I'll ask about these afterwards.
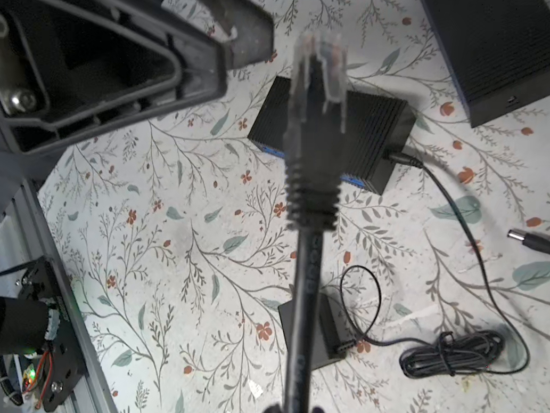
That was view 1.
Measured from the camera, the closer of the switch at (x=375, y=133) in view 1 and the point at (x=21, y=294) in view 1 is the switch at (x=375, y=133) in view 1.
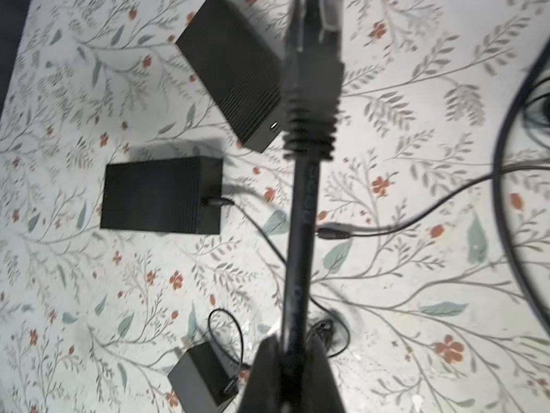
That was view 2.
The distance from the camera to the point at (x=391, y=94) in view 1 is 310 mm.
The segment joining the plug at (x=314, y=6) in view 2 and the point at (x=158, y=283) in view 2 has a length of 347 mm.
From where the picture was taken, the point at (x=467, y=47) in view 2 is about 230 mm away.
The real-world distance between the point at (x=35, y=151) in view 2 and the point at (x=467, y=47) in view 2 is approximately 559 mm.
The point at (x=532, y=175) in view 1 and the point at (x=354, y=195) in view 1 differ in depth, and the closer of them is the point at (x=532, y=175) in view 1.
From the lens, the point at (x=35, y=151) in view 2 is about 527 mm away.
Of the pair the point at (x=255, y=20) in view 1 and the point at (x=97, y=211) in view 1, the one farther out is the point at (x=97, y=211) in view 1.
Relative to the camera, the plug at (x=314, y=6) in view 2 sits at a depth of 75 mm.
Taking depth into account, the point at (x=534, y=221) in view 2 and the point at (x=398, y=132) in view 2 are 98 mm apart.
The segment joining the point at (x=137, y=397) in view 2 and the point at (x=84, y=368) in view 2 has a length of 91 mm.
